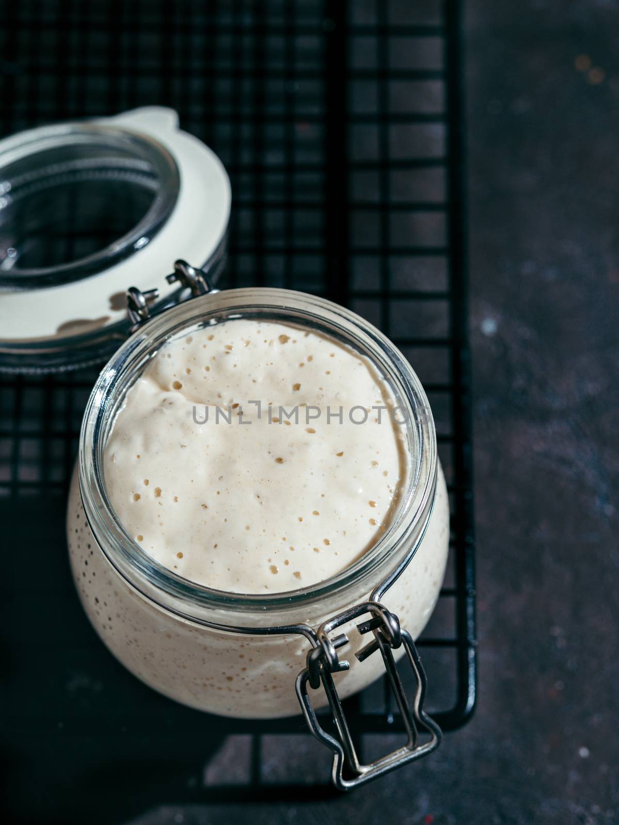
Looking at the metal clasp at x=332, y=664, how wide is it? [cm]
3.5 cm

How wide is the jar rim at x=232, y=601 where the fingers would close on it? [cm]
10.3 cm

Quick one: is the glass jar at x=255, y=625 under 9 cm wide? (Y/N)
N

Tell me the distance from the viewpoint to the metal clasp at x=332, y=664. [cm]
33.3 cm

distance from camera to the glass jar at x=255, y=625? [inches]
13.3 in

